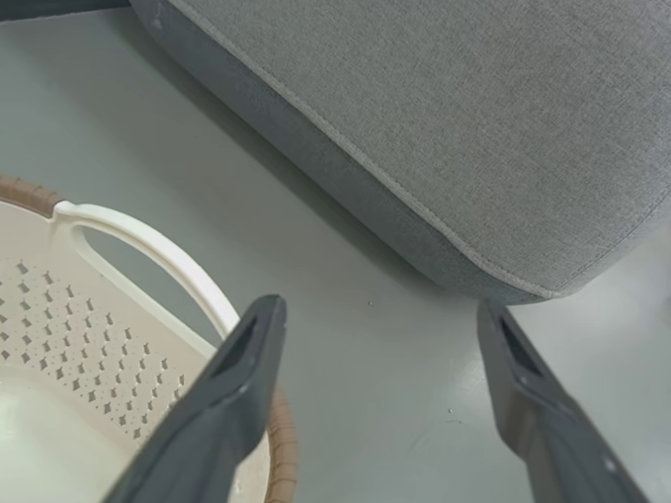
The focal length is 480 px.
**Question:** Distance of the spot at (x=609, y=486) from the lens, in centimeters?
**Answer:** 6.3 centimeters.

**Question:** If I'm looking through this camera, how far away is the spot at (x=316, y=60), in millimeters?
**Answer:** 377 millimeters.

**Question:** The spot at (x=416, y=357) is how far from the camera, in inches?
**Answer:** 17.4 inches.

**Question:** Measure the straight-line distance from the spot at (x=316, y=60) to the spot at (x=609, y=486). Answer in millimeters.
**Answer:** 365 millimeters.

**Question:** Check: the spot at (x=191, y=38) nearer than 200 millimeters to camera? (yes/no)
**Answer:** No.

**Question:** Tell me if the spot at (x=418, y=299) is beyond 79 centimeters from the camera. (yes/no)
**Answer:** No.

